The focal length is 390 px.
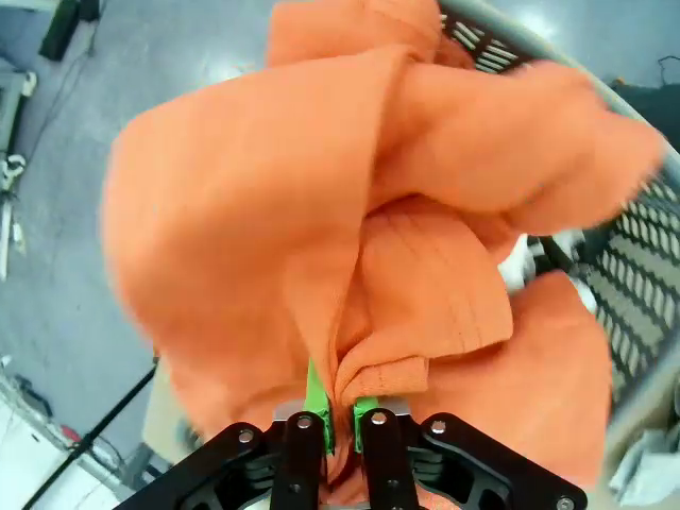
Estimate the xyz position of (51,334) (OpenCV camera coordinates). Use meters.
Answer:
(-1.571, 0.429, 1.659)

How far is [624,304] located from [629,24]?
49.36 inches

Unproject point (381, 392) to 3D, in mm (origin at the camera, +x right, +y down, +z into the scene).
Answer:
(14, 43, 116)

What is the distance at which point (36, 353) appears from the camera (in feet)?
5.753

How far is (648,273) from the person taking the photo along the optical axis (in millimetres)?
190

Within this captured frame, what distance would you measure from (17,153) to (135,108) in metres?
0.837

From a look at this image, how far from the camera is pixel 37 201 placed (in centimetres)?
140.8

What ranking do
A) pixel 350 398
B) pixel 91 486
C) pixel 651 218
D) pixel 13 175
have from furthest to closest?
pixel 91 486 > pixel 13 175 > pixel 651 218 > pixel 350 398

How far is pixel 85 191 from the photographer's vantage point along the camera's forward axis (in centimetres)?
134.2

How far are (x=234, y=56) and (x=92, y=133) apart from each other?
2.222 ft

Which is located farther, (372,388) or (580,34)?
(580,34)

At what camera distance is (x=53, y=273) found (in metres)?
1.515

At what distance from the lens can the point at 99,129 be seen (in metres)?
1.249

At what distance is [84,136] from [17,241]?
0.808m

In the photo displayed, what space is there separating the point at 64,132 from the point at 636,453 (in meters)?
1.936

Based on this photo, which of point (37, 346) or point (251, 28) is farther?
point (37, 346)

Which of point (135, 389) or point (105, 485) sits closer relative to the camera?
point (135, 389)

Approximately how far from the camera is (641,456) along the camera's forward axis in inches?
10.85

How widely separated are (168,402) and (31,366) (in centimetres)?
233.3

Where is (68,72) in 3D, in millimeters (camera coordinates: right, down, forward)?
(-1136, -770, 1198)

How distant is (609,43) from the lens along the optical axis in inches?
33.90

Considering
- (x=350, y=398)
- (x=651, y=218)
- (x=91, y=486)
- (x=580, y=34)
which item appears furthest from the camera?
(x=91, y=486)

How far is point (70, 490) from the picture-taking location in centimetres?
151.3
